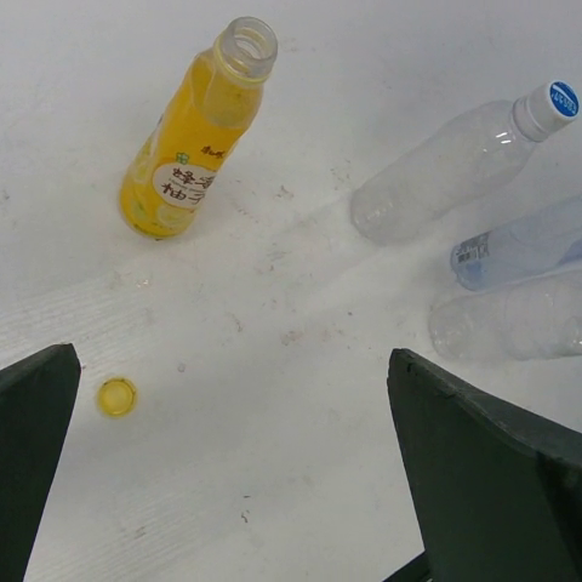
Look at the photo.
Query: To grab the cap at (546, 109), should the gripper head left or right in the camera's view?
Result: right
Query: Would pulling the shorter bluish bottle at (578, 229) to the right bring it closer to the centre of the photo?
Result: no
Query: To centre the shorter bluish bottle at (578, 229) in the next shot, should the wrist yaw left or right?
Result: right
